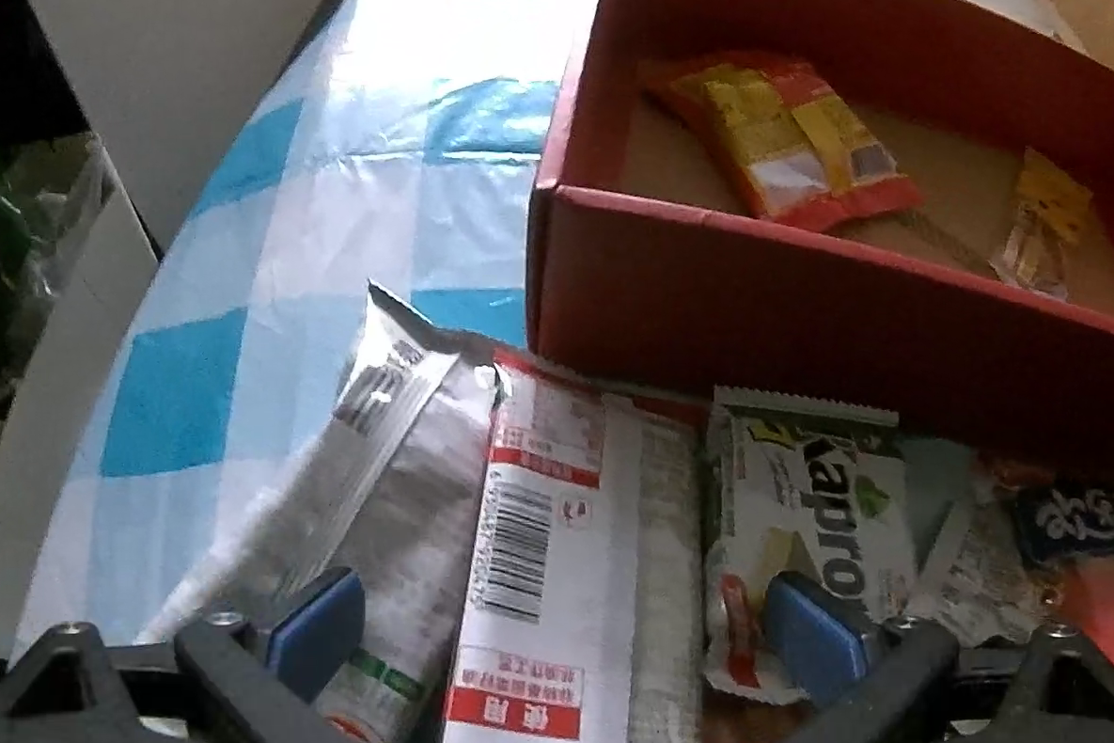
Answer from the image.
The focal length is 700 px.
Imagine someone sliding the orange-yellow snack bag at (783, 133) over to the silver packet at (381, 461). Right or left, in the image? left
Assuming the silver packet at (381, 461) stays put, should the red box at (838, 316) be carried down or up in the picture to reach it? down
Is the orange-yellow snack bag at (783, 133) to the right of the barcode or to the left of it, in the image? right
